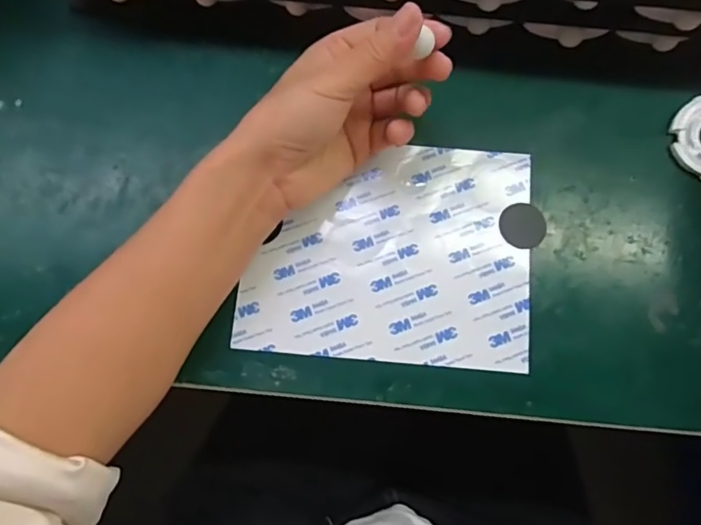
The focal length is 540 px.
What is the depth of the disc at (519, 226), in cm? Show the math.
Edge pixels: (498, 226), (546, 226)
Actual size ≈ 3.0 cm
Size in pixels = 546 − 498 = 48 px
Distance = focal length × actual size / size in pixels = 540 × 3.0 / 48 = 33.8 cm
